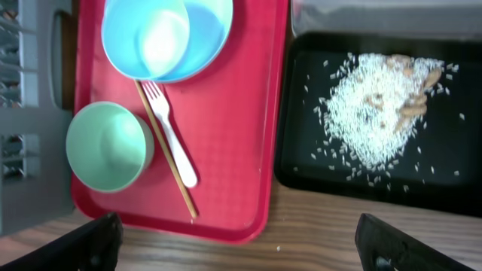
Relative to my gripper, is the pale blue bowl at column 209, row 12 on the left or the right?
Left.

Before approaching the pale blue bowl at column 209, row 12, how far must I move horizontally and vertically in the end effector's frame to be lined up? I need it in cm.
4 centimeters left, 9 centimeters up.

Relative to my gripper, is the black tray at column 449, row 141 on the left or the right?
Right.

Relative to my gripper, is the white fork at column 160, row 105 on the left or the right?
Left.

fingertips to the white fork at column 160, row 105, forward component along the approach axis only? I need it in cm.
~26 centimeters.

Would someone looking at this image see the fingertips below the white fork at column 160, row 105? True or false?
True.

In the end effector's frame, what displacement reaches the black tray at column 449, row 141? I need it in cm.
26 centimeters right, 6 centimeters down, 20 centimeters forward.

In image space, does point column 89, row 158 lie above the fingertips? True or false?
True.

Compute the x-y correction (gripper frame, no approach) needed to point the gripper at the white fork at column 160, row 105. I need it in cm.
11 centimeters left, 3 centimeters down.

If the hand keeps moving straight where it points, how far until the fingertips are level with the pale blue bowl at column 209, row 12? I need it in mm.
~298 millimeters.

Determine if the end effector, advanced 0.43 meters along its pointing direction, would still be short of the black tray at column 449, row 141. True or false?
False.

